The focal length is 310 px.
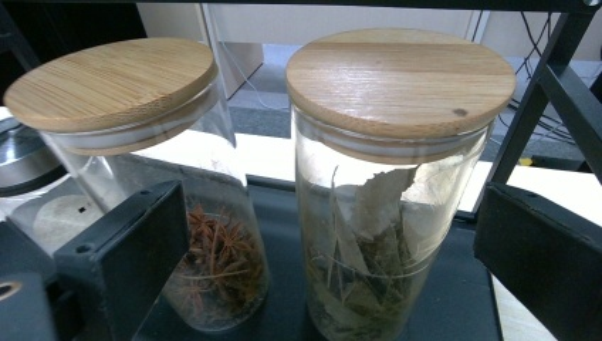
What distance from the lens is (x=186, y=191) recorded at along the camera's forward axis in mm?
118

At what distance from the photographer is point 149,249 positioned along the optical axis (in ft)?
0.235

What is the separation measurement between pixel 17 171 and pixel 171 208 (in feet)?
0.445

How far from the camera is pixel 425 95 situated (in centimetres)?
8.2

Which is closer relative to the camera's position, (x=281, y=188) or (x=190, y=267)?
(x=190, y=267)

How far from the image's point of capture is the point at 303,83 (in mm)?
89

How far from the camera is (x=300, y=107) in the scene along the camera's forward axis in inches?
3.46

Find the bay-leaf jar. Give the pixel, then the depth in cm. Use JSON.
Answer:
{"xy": [386, 213], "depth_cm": 10.1}

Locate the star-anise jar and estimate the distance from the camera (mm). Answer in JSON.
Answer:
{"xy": [213, 262], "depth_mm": 148}

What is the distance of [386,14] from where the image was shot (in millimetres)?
1268

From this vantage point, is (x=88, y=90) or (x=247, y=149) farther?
(x=247, y=149)

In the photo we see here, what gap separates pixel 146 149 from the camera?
0.332ft

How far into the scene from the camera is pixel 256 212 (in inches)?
10.31

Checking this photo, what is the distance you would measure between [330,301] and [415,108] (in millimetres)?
113

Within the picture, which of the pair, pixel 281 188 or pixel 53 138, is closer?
pixel 53 138

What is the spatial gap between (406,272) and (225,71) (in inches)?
66.10

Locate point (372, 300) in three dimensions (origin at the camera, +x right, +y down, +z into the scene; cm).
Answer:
(3.3, 5.9, 14.1)

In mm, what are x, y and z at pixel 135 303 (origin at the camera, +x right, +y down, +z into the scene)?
(-36, 29, 66)

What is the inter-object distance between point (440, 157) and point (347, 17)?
4.623 ft
